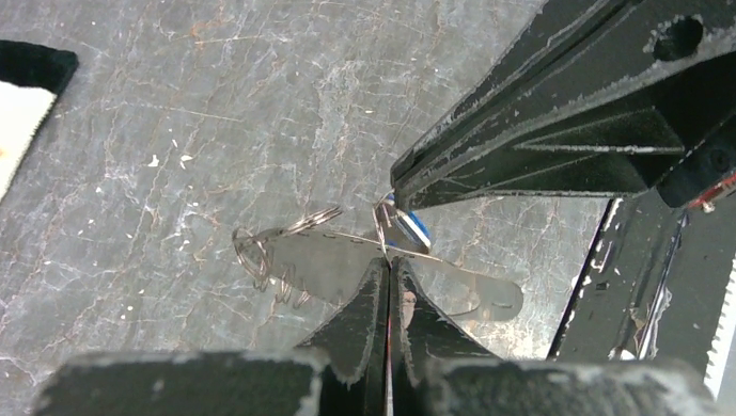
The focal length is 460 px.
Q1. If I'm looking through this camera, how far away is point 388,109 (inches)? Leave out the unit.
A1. 16.3

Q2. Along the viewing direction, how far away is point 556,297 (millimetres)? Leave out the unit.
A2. 363

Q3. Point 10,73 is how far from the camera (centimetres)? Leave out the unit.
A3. 39.0

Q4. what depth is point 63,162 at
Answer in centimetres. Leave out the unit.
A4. 38.3

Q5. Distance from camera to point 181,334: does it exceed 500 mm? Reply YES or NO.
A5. NO

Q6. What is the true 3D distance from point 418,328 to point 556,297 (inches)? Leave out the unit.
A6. 12.2

